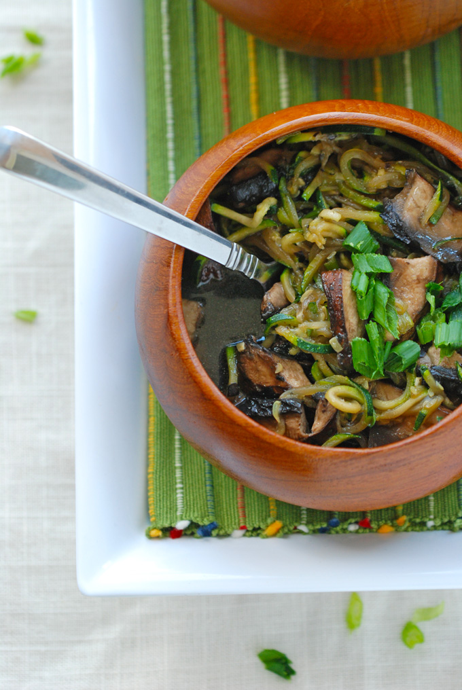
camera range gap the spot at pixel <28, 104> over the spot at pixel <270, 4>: 11.1 centimetres.
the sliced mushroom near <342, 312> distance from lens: 39.0 centimetres.
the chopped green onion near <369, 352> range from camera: 38.9 centimetres.
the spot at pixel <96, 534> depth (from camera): 43.1 centimetres.
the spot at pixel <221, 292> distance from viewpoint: 41.2 centimetres.
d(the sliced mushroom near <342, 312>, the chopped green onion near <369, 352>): 2.0 centimetres.
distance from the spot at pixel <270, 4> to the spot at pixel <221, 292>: 12.7 centimetres.
